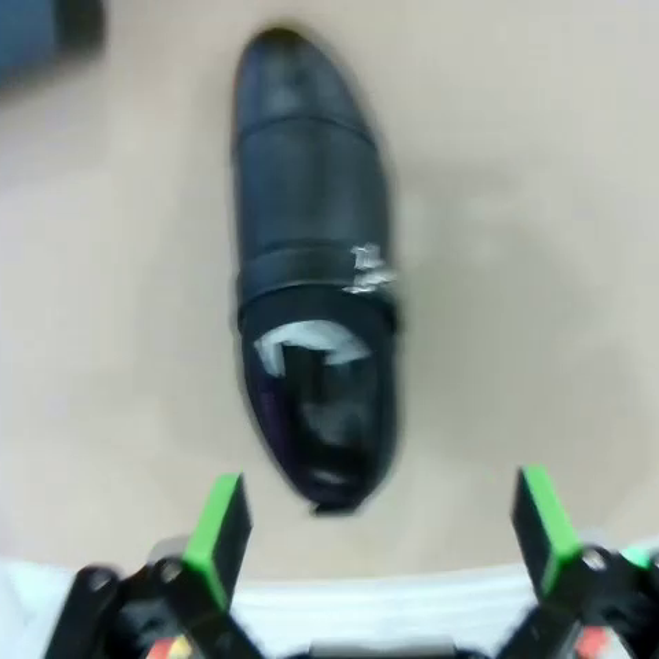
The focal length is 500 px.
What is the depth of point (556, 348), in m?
0.312
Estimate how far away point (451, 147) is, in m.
0.281
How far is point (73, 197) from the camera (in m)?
0.289
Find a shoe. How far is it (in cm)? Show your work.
Position in the image: (312, 202)
Edge pixels: (239, 272), (388, 267)
Size in the image = √((388 - 239)² + (272 - 267)²) = 149 px
Physical size ≈ 7.1 cm
Distance = focal length × physical size / size in the image = 500 × 7.1 / 149 = 23.8 cm
